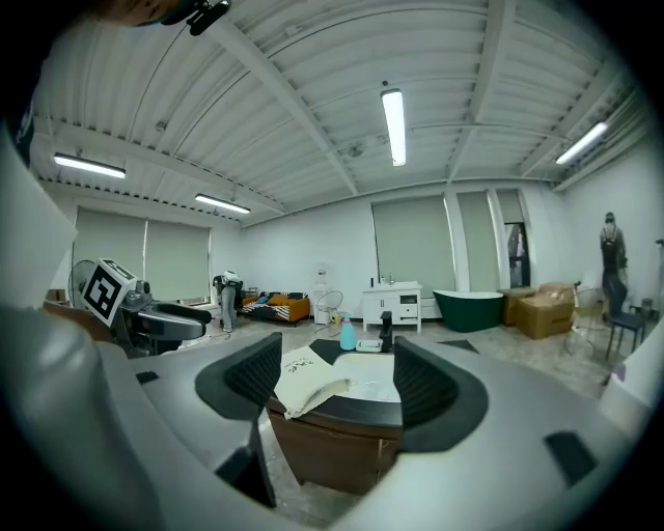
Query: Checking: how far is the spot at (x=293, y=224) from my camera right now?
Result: Close to 3.904m.
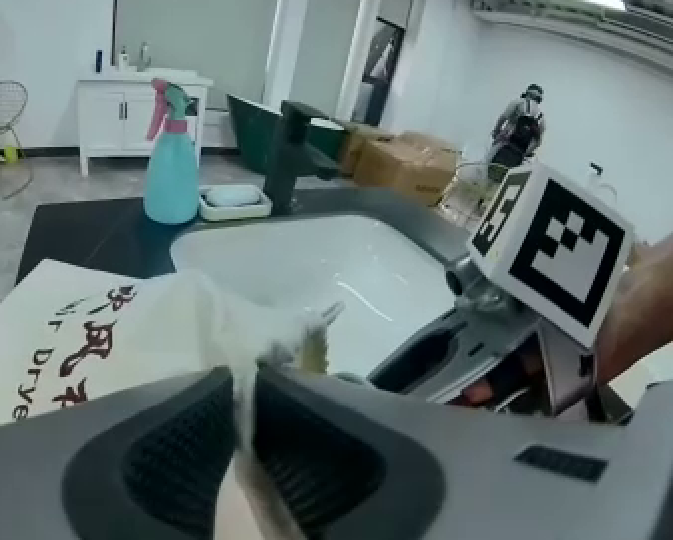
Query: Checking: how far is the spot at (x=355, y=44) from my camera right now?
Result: Close to 2.873m.
